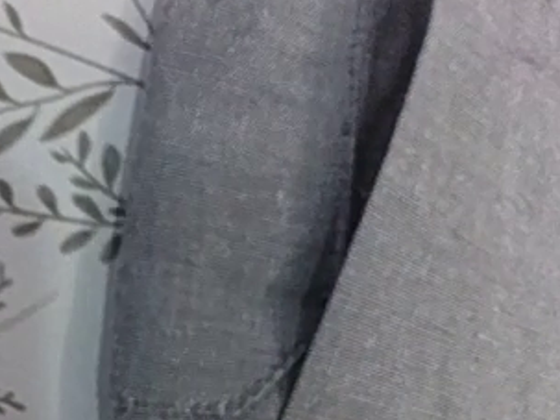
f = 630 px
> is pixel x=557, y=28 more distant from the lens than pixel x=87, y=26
Yes.
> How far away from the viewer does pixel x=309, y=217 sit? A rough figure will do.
99 millimeters.
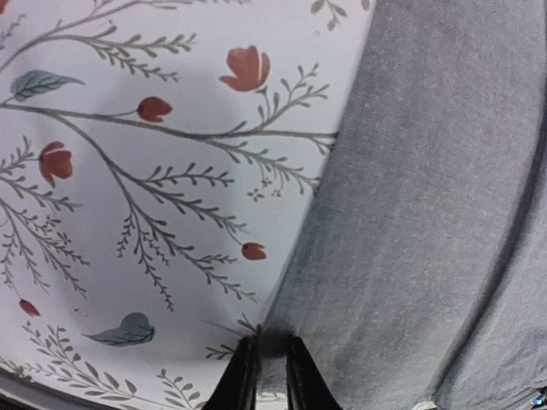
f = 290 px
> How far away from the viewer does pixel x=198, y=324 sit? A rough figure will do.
87 millimeters.
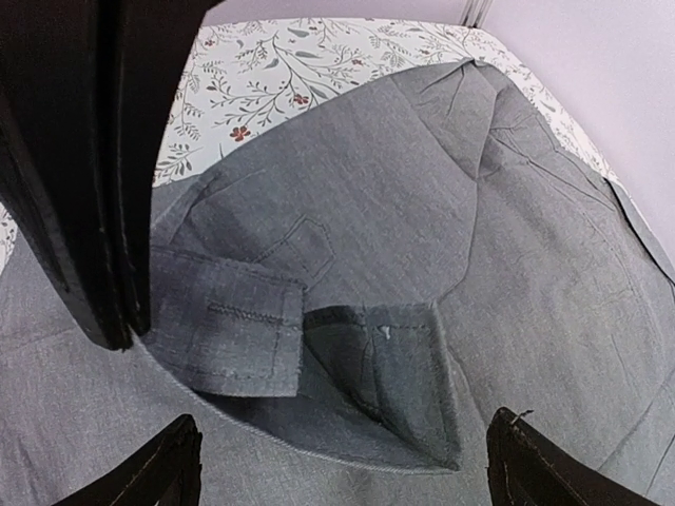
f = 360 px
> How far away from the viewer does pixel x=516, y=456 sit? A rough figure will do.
74 millimeters.
